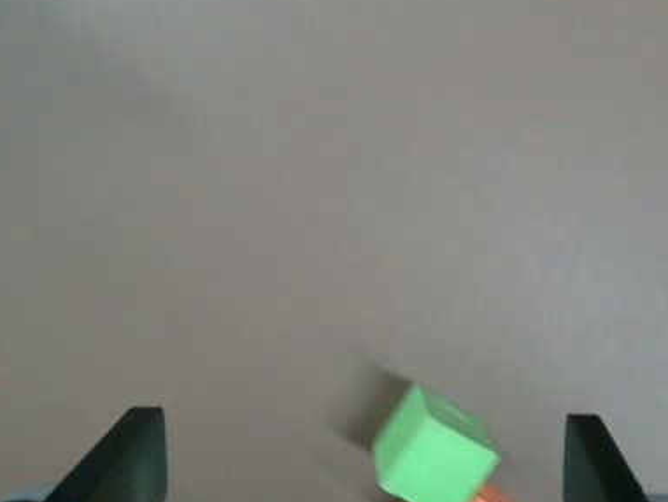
Euclidean distance the surface at x=307, y=190 to the surface at x=642, y=90 = 27cm
the surface at x=305, y=174 camera range = 50cm
spatial distance the surface at x=277, y=422 to the surface at x=505, y=71 = 31cm
estimated depth of the surface at x=642, y=90 = 49cm
